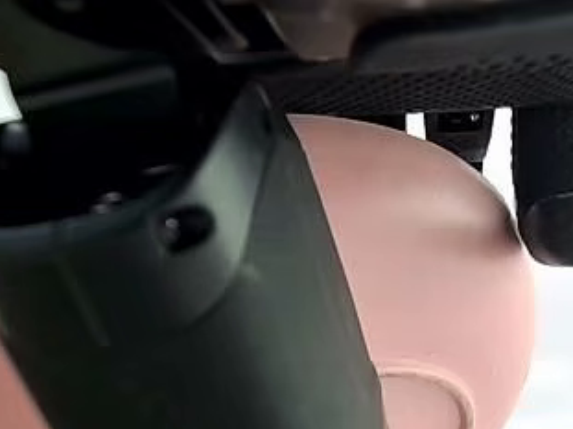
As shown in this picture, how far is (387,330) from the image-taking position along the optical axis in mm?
117

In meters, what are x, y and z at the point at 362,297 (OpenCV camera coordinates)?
(0.015, 0.017, 0.111)

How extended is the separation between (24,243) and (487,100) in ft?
0.204

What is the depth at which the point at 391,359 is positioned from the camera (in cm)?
12.2

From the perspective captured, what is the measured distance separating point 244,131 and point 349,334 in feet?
0.107

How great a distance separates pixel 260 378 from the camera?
6.3 cm

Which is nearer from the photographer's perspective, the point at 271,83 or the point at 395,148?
the point at 271,83

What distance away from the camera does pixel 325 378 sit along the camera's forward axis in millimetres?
69

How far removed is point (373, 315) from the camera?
0.114 m

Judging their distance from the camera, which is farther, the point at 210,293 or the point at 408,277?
the point at 408,277

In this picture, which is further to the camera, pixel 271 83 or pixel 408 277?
pixel 408 277

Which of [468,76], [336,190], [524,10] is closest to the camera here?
[524,10]

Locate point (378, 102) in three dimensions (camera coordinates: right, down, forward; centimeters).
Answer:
(1.3, -1.6, 7.8)

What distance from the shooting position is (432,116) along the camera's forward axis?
0.128 m

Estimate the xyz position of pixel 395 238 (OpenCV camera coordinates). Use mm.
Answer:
(21, 5, 109)

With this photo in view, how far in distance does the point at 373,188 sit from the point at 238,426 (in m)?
0.055

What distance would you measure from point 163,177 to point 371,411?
4.8cm

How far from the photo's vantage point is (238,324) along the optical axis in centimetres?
6.0

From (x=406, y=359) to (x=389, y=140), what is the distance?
0.051 m

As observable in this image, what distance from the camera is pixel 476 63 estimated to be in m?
0.063

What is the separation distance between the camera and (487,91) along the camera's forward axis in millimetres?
77

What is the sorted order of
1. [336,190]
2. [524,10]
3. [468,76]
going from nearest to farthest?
[524,10], [468,76], [336,190]

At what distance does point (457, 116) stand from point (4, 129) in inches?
3.55
